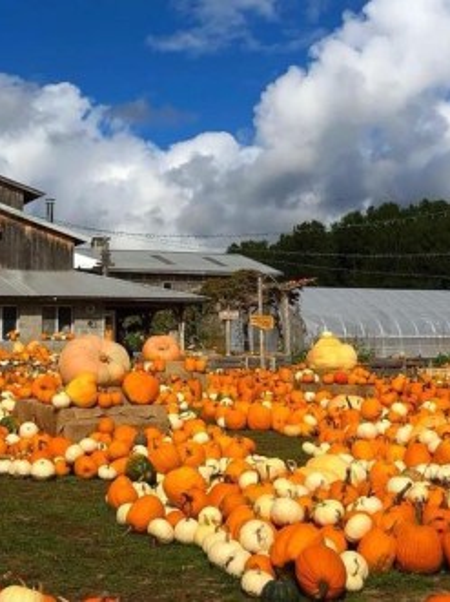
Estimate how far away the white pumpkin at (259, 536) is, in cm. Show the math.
Edge pixels: (237, 537), (274, 537)
True size ≈ 24.0 cm
Size in pixels = 274 - 237 = 37 px
Focal length ≈ 840 px
Depth = focal length × true size / size in pixels = 840 × 24.0 / 37 = 544.9 cm
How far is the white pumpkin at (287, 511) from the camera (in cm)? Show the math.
Edge pixels: (269, 511), (305, 511)
True size ≈ 24.4 cm
Size in pixels = 305 - 269 = 36 px
Depth = focal length × true size / size in pixels = 840 × 24.4 / 36 = 569.3 cm
